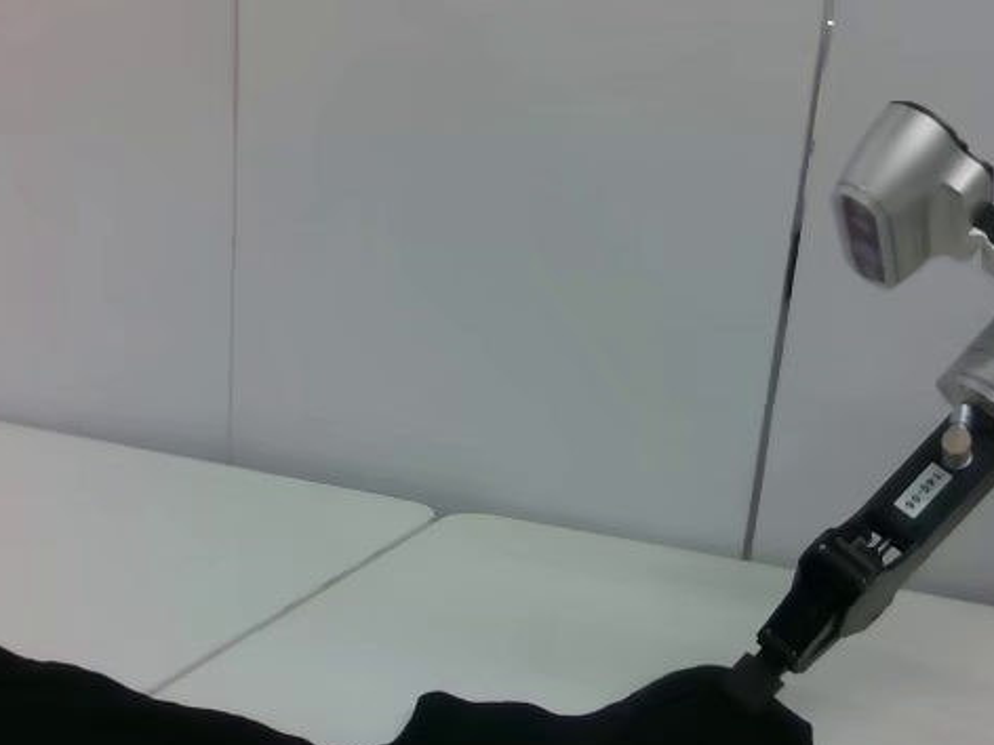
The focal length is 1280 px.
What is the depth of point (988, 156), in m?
0.731
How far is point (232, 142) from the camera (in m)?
0.901
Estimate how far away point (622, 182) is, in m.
0.809
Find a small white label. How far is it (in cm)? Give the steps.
Pixel: (925, 489)
Edges: (903, 510), (944, 470)
Span in the image = √((944 - 903)² + (510 - 470)²) = 57 px
Physical span ≈ 2.2 cm
Depth = focal length · physical span / span in the image = 1280 · 2.2 / 57 = 49.4 cm
